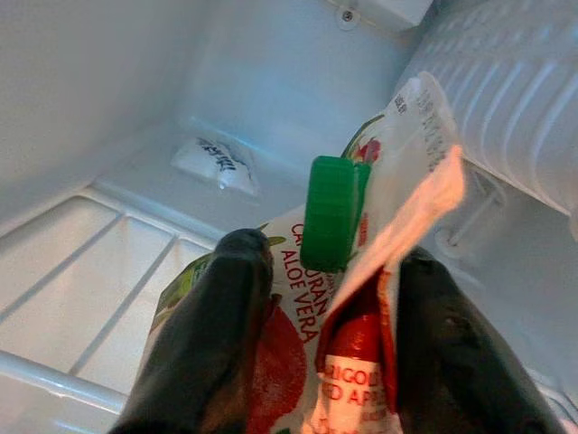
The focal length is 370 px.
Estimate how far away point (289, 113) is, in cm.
28.4
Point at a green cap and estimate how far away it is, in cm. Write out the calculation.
Location: (330, 212)
Endpoints: (305, 209), (358, 219)
Size in the image = √((358 - 305)² + (219 - 209)²) = 54 px
Actual size ≈ 1.3 cm
Depth = focal length × actual size / size in the image = 370 × 1.3 / 54 = 8.9 cm
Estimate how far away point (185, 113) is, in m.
0.279
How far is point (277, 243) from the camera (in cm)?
10.1
